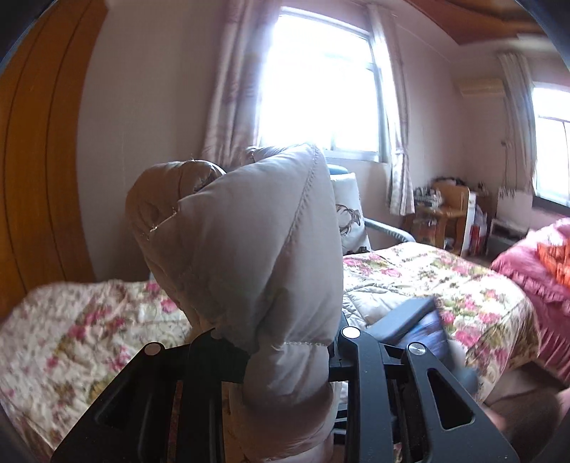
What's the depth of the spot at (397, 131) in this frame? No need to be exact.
64 inches from the camera.
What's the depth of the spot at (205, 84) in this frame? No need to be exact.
45 inches from the camera.
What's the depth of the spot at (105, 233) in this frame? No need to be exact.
46 inches from the camera.
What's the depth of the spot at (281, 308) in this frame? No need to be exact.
3 inches from the camera.
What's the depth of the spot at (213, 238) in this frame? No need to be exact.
3 inches from the camera.
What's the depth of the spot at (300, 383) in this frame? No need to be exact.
3 inches from the camera.
